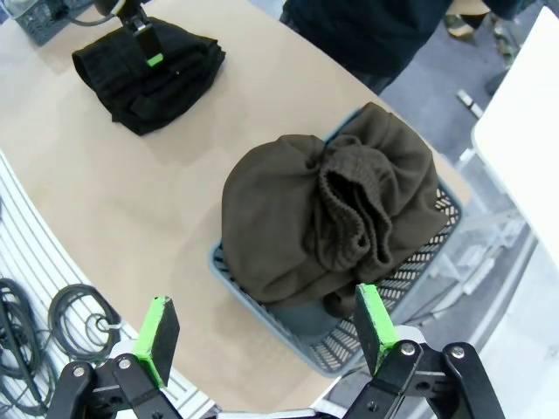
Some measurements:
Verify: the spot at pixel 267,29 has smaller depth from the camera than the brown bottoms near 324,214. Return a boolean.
False
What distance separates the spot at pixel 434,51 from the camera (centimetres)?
171.7 centimetres
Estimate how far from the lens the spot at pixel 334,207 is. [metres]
0.349 metres
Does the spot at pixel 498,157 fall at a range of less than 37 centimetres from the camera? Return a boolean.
False
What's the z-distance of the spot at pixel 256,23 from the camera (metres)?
0.571 metres
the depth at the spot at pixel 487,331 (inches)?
55.2 inches
